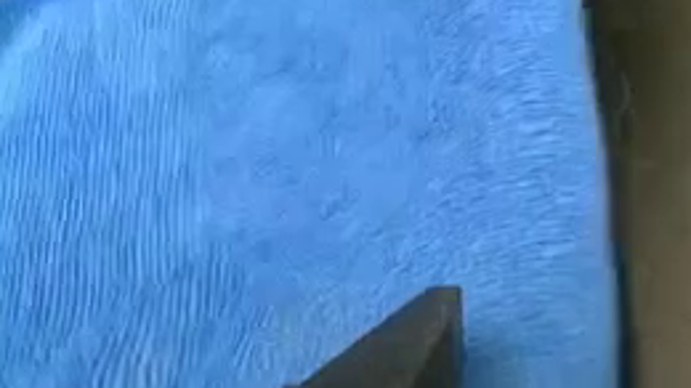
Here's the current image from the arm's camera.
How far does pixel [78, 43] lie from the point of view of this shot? 19.4 centimetres
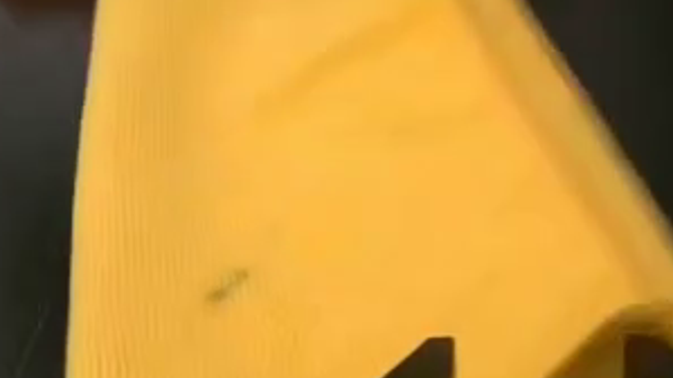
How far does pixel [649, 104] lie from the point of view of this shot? 19.4 centimetres
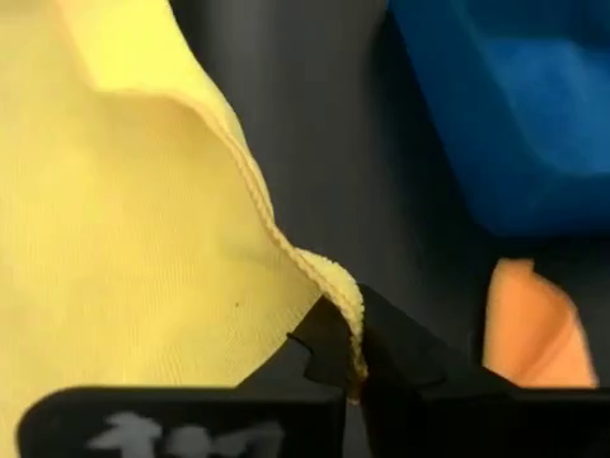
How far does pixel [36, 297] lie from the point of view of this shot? 16.5 centimetres
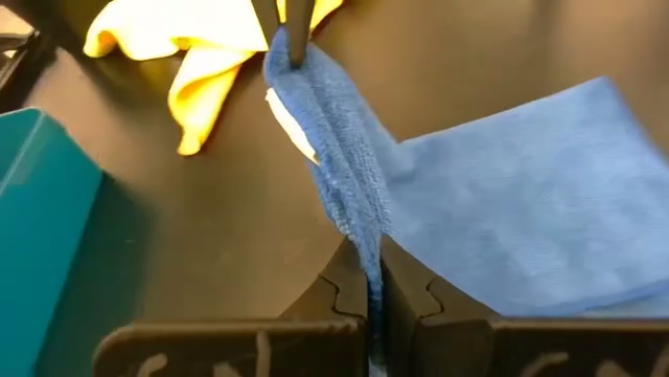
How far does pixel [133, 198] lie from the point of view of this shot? 28.0 centimetres
